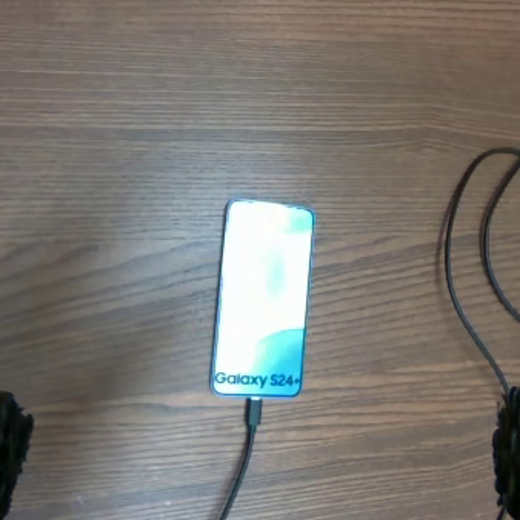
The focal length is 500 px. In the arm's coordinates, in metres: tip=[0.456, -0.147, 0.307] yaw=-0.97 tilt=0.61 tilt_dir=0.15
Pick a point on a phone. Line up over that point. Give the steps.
Phone: pixel (268, 242)
Spot straight below the gripper: (148, 319)
Offset right in the picture ≈ 0.095 m
Offset up in the picture ≈ 0.063 m
Picture right, in the arm's axes = (cos(yaw), sin(yaw)) = (cos(-0.97), sin(-0.97)) = (0.565, -0.825)
Picture up, in the arm's axes = (-sin(yaw), cos(yaw)) = (0.825, 0.565)
Move = offset right × picture right + offset up × picture up = 0.095 × (0.565, -0.825) + 0.063 × (0.825, 0.565) = (0.106, -0.043) m
New position = tip + move = (0.456, -0.147) + (0.106, -0.043) = (0.562, -0.190) m
Length of the move = √(0.106² + (-0.043)²) = 0.114 m
Already lined up (within 0.02 m)? 0.114 ≥ 0.02, so no
